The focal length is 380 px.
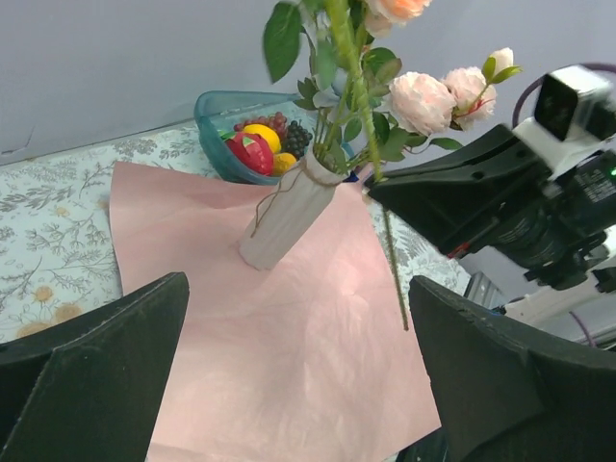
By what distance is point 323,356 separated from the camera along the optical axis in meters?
0.621

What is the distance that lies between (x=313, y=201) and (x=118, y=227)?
0.969ft

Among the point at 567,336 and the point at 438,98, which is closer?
the point at 438,98

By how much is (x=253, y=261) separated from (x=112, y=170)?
0.279 metres

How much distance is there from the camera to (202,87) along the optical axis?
770 mm

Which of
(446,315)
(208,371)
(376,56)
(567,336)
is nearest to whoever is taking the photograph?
(446,315)

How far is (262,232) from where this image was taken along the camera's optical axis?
23.73 inches

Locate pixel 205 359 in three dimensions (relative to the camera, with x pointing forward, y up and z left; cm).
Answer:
(51.6, -17.1, 13.0)

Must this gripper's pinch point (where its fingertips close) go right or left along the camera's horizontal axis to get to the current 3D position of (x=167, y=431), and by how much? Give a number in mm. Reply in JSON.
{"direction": "left", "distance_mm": 155}

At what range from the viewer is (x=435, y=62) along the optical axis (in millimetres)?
907

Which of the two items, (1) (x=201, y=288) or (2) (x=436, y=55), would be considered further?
(2) (x=436, y=55)

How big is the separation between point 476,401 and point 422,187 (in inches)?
8.07

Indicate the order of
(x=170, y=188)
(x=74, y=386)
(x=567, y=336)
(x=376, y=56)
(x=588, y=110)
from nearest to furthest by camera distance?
(x=74, y=386) → (x=588, y=110) → (x=376, y=56) → (x=170, y=188) → (x=567, y=336)

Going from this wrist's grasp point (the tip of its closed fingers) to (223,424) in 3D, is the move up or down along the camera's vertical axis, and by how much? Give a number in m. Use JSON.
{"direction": "down", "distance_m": 0.225}

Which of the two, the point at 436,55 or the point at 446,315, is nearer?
the point at 446,315

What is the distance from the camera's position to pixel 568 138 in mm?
264

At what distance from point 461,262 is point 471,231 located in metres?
0.853

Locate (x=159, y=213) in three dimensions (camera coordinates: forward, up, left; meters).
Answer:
(0.620, 0.035, 0.232)

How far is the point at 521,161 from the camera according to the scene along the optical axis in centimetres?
26.3

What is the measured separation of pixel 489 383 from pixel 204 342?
0.493 meters

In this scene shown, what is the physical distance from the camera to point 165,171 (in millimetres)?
605

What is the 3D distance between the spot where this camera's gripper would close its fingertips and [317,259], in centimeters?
60.2

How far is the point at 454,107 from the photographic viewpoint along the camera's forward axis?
1.383 feet

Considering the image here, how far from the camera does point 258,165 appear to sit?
2.310 feet

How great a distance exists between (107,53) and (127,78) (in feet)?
0.201

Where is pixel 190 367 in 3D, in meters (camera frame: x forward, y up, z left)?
(0.499, -0.176, 0.146)

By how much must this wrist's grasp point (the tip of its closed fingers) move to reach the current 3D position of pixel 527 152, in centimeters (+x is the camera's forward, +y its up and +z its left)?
(11.5, 7.6, -16.2)
